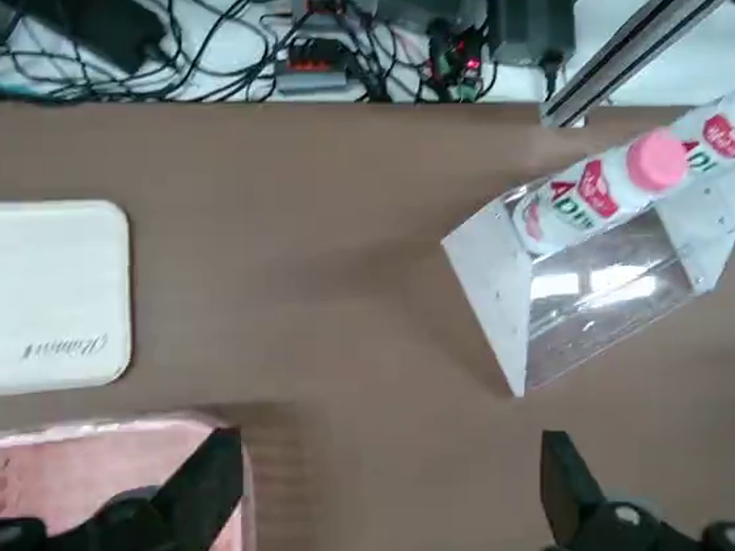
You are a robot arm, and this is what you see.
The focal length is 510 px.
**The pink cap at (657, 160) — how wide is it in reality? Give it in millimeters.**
About 43 mm.

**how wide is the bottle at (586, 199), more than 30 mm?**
Yes.

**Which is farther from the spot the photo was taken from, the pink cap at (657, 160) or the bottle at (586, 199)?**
The bottle.

